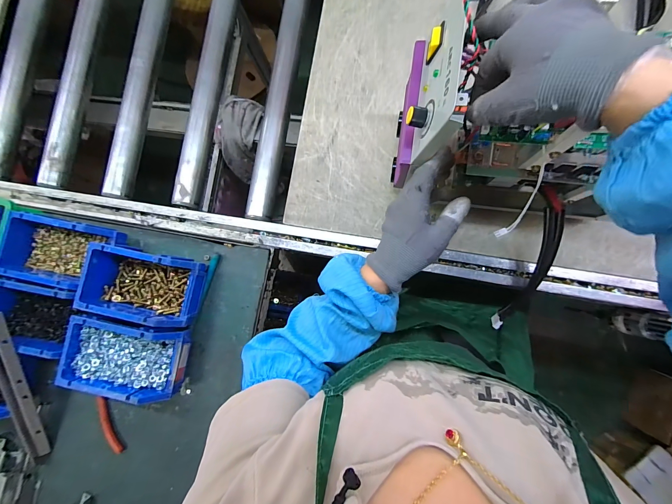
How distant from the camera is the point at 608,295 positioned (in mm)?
425

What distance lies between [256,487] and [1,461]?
625 mm

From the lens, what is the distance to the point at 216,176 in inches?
33.12

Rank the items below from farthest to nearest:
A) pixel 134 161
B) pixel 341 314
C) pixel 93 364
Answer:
pixel 134 161, pixel 93 364, pixel 341 314

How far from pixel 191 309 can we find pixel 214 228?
0.477 feet

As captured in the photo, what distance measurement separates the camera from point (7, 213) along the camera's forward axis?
0.46 meters

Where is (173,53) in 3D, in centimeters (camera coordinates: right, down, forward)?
(-66.3, -80.6, 118.6)

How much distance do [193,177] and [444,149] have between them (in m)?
0.47

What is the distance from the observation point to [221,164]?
2.788 ft

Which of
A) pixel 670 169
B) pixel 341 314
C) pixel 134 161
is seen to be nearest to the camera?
pixel 670 169

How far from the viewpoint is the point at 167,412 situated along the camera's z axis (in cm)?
47.5

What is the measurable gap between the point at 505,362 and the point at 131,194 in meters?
0.77

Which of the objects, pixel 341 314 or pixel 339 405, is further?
pixel 341 314

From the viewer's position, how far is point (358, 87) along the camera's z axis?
50.7 cm

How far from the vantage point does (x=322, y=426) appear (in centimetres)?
21.4

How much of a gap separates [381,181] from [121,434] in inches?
23.47

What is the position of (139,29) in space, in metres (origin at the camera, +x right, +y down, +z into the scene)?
(-0.405, -0.459, 0.599)

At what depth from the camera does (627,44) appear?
0.17m

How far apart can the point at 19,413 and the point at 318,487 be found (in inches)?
22.58

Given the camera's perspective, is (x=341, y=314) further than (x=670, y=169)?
Yes

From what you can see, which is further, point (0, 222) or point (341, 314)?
point (0, 222)

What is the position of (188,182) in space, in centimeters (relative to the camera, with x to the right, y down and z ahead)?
(-28.1, -13.3, 55.6)

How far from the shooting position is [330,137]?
50.4cm
